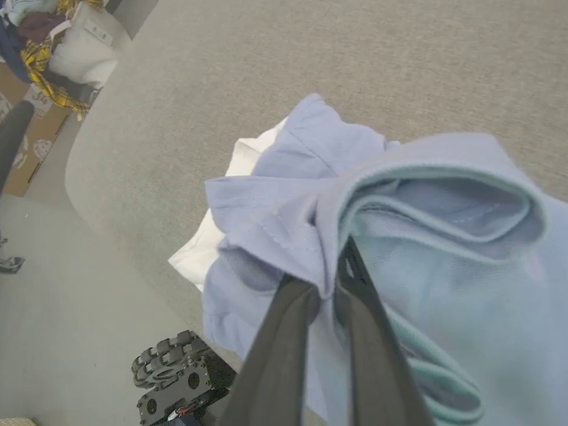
<question>How far from the camera would you say the point at (500, 330) is? Report lengths in centimetres.</question>
<answer>approximately 13.7cm</answer>
<question>If you measured from the camera, would the point at (147, 132) or the point at (353, 134) be closer?</question>
<answer>the point at (353, 134)</answer>
<question>depth from camera for the point at (165, 44)
Report lengths in centimetres.</question>
<answer>approximately 38.1cm</answer>
<question>If you measured straight from the point at (147, 132) to the point at (500, 330) with a ruler, what would you get? Report lengths in centimetres.</question>
<answer>approximately 37.0cm</answer>
<question>Along the viewing direction, how far away is the point at (561, 310)? Report lengths in centimetres.</question>
<answer>approximately 13.3cm</answer>
